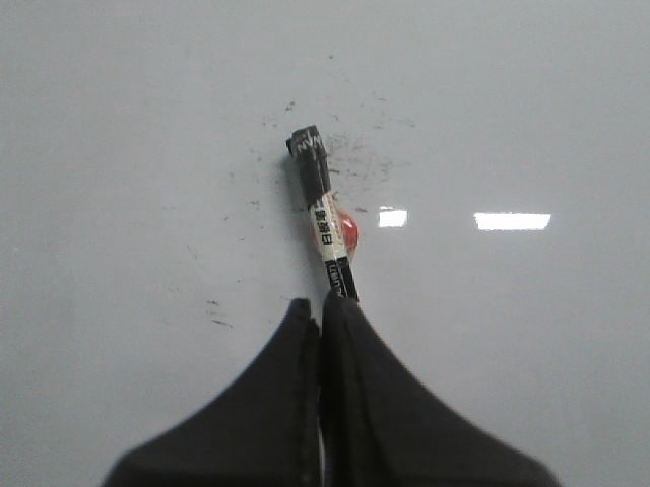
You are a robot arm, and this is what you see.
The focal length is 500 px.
Measured from the camera, the closer of pixel x=317, y=454 and pixel x=184, y=51 is pixel x=317, y=454.
From where the picture was taken, pixel x=182, y=248 is about 31.5cm away.
The camera sees pixel x=341, y=24 at a depth of 32.0cm.
The distance from pixel x=15, y=84 to pixel x=341, y=24 is 21.1cm.
